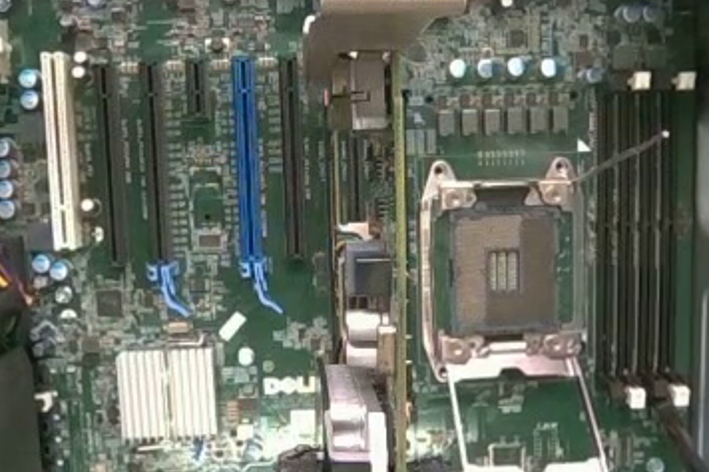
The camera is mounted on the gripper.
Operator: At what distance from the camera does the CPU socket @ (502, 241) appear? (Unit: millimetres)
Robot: The CPU socket @ (502, 241) sits about 358 millimetres away.
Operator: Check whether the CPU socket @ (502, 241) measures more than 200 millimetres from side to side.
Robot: No.
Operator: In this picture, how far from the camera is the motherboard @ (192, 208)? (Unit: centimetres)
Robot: It's 35.3 centimetres away.
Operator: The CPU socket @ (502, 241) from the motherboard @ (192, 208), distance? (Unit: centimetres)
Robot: roughly 14.2 centimetres
